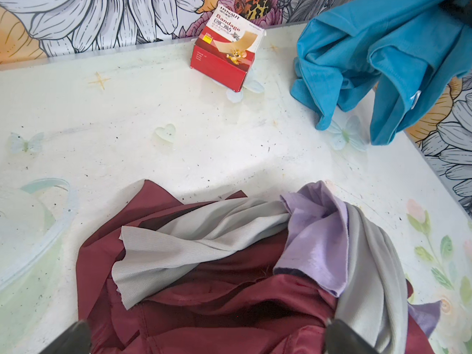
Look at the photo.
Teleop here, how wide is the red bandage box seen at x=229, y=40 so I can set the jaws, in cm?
10.6 cm
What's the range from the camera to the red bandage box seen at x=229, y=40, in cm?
44.9 cm
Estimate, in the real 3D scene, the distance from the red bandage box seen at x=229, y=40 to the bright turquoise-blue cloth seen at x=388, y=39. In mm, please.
252 mm
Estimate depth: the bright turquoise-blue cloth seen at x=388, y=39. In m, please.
0.364 m
